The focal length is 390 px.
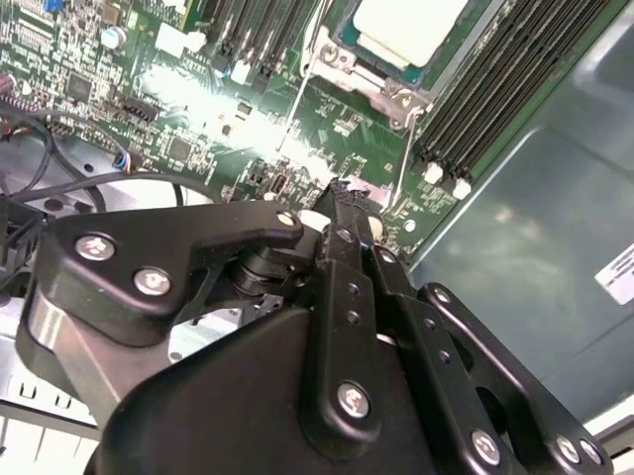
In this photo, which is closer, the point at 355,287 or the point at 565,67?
the point at 355,287

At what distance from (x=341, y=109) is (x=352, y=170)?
37 mm

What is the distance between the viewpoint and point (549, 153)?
0.195 metres

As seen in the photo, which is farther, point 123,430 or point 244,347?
point 244,347

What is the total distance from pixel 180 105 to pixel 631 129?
21.1cm

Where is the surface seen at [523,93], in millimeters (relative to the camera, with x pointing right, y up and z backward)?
(110, 75, -205)

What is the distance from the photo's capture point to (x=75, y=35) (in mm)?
192

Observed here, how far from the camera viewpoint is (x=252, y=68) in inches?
7.40

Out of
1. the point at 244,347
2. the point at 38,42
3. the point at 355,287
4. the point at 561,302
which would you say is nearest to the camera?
the point at 244,347

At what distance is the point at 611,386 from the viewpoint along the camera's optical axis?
12.1 centimetres

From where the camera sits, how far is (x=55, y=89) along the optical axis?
0.206 meters

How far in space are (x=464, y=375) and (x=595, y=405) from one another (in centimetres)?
7.3

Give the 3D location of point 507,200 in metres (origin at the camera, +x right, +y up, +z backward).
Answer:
(0.103, 0.019, -0.209)

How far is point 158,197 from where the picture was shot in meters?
0.256

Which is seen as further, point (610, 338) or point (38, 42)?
point (38, 42)

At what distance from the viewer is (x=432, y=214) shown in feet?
0.820

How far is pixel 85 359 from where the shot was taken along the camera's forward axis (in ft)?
0.210

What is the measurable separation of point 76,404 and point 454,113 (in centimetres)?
26.8

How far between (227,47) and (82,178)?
4.56 inches

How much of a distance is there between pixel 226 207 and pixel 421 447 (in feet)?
0.234

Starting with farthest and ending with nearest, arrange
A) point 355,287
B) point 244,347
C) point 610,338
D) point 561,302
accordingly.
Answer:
1. point 561,302
2. point 610,338
3. point 355,287
4. point 244,347

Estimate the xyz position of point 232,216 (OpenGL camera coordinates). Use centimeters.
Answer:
(-2.1, 0.5, -10.2)

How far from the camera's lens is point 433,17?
182mm
